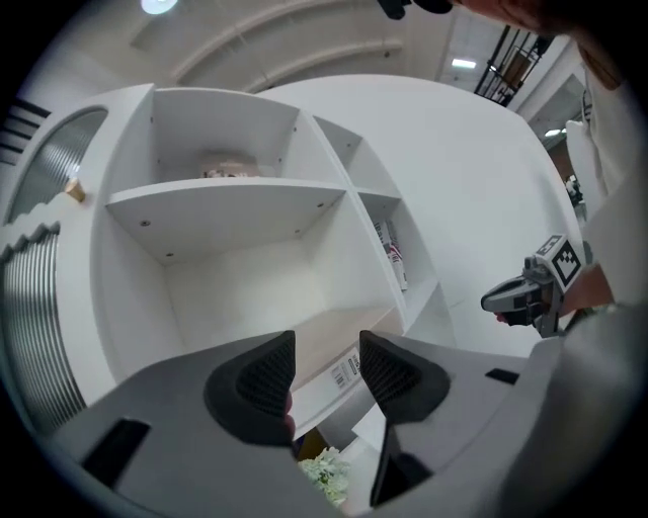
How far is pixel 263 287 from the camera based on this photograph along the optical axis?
0.375 m

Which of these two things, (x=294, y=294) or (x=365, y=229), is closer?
(x=365, y=229)

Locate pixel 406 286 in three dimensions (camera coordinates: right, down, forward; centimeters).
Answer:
(25.6, 9.5, 44.5)

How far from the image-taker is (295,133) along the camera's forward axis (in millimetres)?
385

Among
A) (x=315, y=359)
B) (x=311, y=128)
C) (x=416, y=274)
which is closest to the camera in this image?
(x=315, y=359)

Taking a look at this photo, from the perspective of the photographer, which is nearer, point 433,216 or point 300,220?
point 300,220

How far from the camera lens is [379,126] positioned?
0.743 m

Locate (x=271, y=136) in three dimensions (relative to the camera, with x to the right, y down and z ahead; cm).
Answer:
(-17.0, -38.4, 39.5)

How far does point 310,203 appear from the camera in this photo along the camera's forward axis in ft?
1.004

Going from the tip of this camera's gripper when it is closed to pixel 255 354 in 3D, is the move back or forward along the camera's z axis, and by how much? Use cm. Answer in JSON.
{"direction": "back", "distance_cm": 5.0}

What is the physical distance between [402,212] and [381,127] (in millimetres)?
684

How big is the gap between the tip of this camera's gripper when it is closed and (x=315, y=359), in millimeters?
106

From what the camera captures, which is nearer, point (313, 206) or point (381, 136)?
point (313, 206)

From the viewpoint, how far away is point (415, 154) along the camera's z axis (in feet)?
2.157

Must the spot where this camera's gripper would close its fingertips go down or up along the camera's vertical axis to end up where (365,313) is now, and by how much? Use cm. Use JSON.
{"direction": "down", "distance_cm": 6.3}

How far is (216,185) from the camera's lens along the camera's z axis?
15.7 cm

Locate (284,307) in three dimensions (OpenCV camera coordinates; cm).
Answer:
(-11.0, 13.4, 38.9)

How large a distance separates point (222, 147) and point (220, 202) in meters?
0.340

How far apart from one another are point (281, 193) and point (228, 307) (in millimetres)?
283

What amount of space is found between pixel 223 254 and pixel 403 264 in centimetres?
57.6

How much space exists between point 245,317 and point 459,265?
0.894 meters

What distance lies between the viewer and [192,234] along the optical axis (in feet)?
0.711

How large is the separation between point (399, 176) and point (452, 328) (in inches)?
30.34

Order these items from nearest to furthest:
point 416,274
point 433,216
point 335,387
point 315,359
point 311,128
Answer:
1. point 335,387
2. point 315,359
3. point 311,128
4. point 416,274
5. point 433,216

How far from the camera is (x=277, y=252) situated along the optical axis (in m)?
0.426

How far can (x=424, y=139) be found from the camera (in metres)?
0.604

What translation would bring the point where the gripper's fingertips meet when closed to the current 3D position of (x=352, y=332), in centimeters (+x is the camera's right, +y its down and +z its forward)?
(3.5, 6.6, 11.4)
